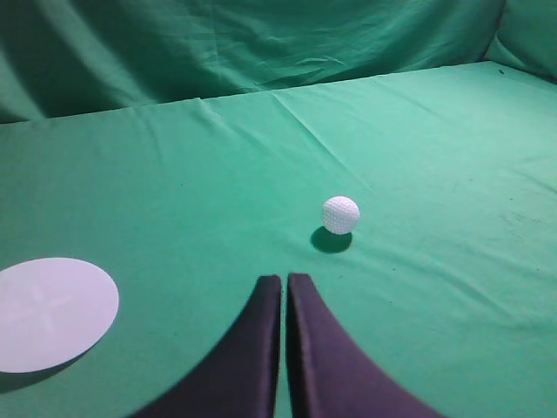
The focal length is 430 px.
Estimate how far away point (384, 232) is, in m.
0.469
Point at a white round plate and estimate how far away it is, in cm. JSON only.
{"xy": [58, 302], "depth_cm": 36.9}
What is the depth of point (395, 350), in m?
0.347
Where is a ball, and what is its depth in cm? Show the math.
Location: (341, 211)
Opposite edges: (341, 196), (341, 234)
Apparent span = 234 - 196 = 38 px
True span ≈ 4.0 cm
Depth = focal length * true span / apparent span = 430 * 4.0 / 38 = 45.3 cm
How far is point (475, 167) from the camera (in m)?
0.588
